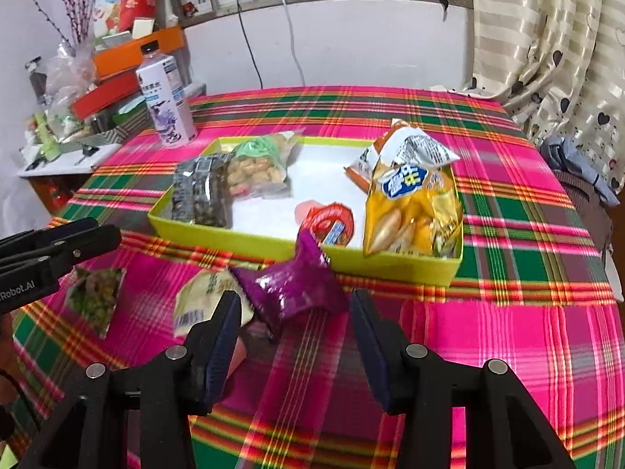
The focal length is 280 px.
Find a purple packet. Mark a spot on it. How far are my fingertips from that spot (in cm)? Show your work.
Where the fingertips would meet: at (295, 301), depth ≈ 12.9 cm
Purple packet: at (298, 285), depth ≈ 17.5 cm
Ahead = object depth − fingertip depth = 17.5 − 12.9 = 4.6 cm
Right of the fingertips ≈ 0.2 cm
Down from the fingertips ≈ 0.2 cm
Total distance = √(ahead² + right² + down²) = √(4.6² + 0.2² + 0.2²) = 4.6 cm
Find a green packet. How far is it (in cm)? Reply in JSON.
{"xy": [93, 293], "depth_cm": 20.1}
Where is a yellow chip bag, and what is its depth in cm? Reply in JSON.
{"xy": [412, 204], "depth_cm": 17.6}
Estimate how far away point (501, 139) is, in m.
0.337
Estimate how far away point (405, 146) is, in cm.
22.7
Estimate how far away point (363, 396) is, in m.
0.148
